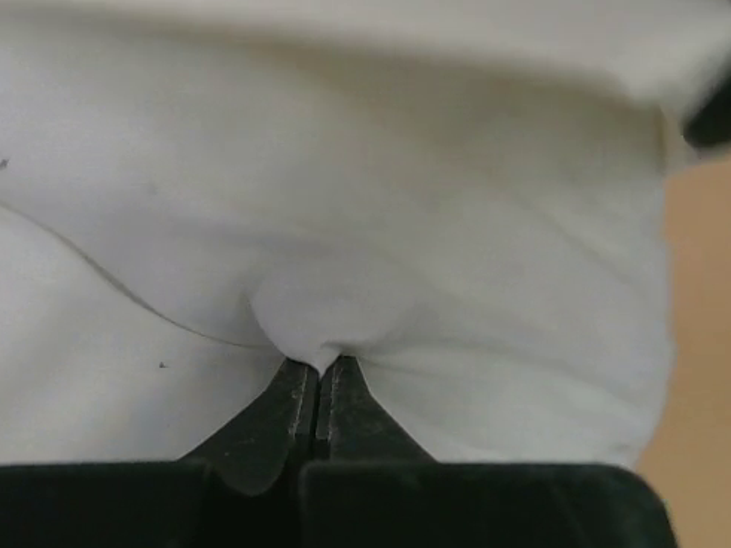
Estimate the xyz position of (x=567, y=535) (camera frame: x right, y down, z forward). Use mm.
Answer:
(11, 15, 32)

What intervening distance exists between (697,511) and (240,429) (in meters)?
0.363

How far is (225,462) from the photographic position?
0.251 feet

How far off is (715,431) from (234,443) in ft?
1.242

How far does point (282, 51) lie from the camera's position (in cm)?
21.0

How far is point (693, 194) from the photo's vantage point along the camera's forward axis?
0.401 m

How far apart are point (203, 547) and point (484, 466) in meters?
0.022

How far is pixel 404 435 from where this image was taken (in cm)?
8.9

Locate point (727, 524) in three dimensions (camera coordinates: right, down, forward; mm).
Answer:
(222, 154, 356)

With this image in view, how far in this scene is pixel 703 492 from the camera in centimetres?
35.6

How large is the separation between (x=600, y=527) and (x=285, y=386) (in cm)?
8.5

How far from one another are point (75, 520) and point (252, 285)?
155 mm

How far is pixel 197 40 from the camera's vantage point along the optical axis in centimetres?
20.6

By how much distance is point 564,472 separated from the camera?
0.035 m

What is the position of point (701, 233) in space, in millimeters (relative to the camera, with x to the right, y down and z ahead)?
(226, -27, 397)

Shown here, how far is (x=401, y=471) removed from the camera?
0.113 feet

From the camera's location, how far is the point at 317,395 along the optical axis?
0.108m
